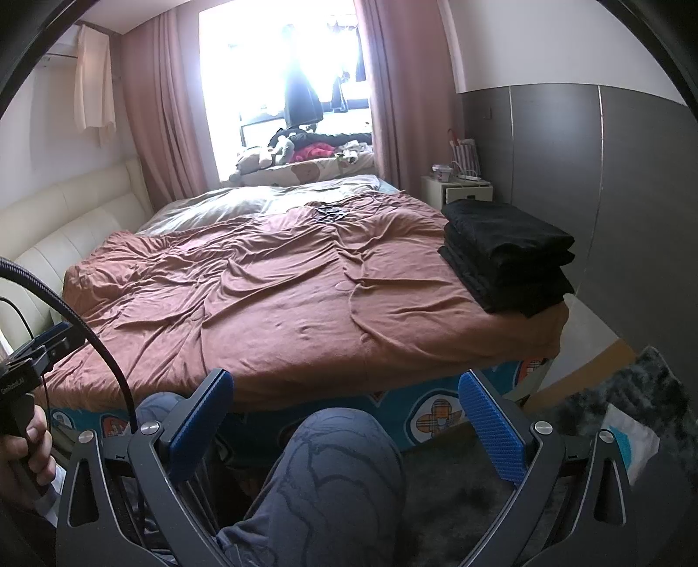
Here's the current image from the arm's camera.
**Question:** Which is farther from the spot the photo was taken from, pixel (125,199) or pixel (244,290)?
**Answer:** My answer is pixel (125,199).

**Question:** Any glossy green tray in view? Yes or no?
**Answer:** No

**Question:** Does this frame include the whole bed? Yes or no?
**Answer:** Yes

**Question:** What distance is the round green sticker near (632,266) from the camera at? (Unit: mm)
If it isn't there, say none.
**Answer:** none

